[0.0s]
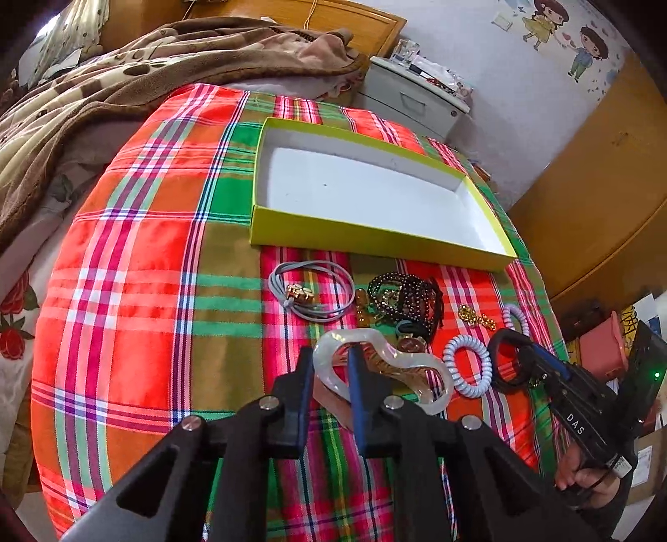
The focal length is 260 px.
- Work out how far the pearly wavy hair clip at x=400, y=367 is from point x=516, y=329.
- 7.8 inches
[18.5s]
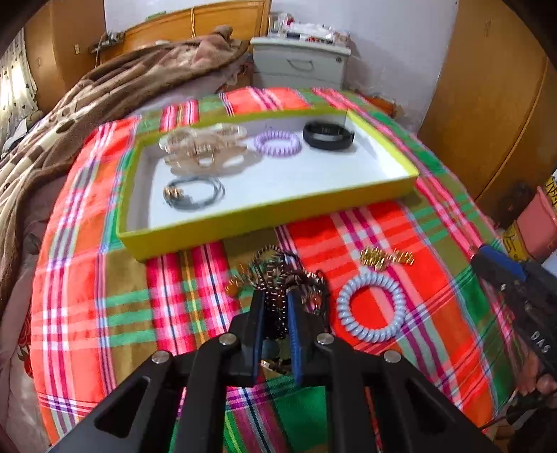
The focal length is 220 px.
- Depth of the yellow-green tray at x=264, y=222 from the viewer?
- 6.6 inches
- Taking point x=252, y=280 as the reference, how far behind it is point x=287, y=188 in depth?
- 2.2 inches
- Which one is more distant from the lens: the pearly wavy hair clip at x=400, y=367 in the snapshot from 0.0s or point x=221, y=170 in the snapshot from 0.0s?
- point x=221, y=170 in the snapshot from 0.0s
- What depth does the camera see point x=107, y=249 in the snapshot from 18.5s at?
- 6.0 inches
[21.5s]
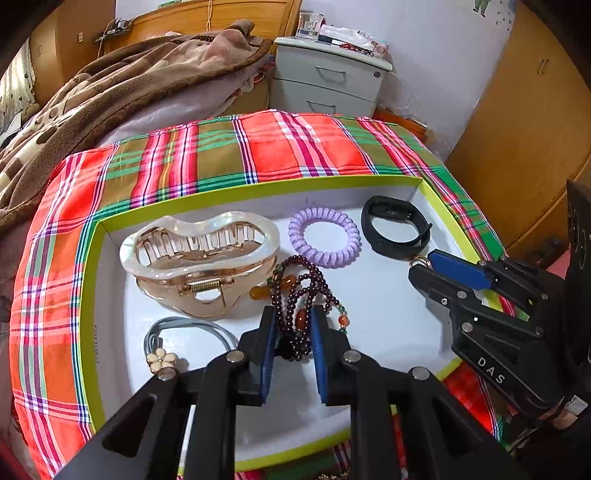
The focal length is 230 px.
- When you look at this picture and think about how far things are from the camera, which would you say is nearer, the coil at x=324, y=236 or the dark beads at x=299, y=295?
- the dark beads
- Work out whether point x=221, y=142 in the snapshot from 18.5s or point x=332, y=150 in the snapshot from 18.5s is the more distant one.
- point x=332, y=150 in the snapshot from 18.5s
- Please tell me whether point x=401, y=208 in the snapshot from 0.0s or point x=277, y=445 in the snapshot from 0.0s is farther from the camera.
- point x=401, y=208 in the snapshot from 0.0s
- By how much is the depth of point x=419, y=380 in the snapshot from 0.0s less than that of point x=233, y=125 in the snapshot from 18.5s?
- 2.4 inches
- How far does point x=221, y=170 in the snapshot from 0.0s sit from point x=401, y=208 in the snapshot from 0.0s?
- 7.1 inches
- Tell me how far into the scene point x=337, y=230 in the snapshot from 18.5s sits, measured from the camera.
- 7.2 inches
